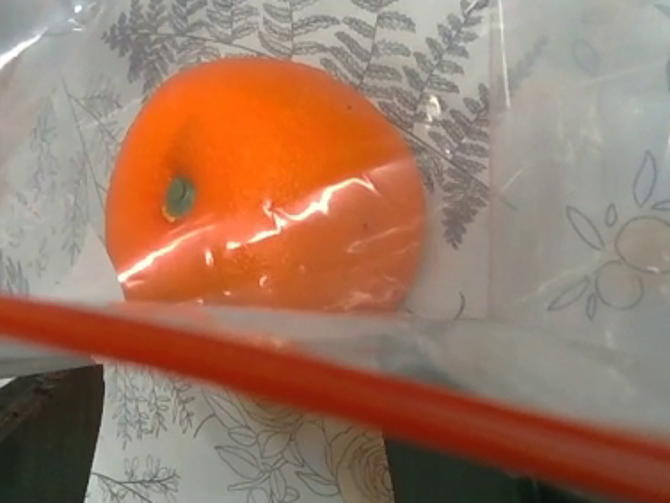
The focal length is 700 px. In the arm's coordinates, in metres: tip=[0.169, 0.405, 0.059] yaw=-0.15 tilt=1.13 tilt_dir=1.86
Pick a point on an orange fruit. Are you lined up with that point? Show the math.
Orange fruit: pixel (267, 189)
Where the gripper would land if lowered straight down: (352, 348)
Gap right in the picture ≈ 0.016 m, after correcting for the viewing angle (in raw pixels, the point is left of the landing spot)
Gap up in the picture ≈ 0.032 m
Picture right, in the arm's axes = (cos(yaw), sin(yaw)) = (cos(-0.15), sin(-0.15)) = (0.989, -0.149)
Picture up, in the arm's axes = (-sin(yaw), cos(yaw)) = (0.149, 0.989)
Move = gap right * picture right + gap up * picture up = 0.016 * (0.989, -0.149) + 0.032 * (0.149, 0.989) = (0.021, 0.029) m
New position = tip + move = (0.169, 0.405) + (0.021, 0.029) = (0.190, 0.434) m
Length of the move = sqrt(0.021^2 + 0.029^2) = 0.036 m
Lined up (within 0.02 m)? 0.036 >= 0.02, so no
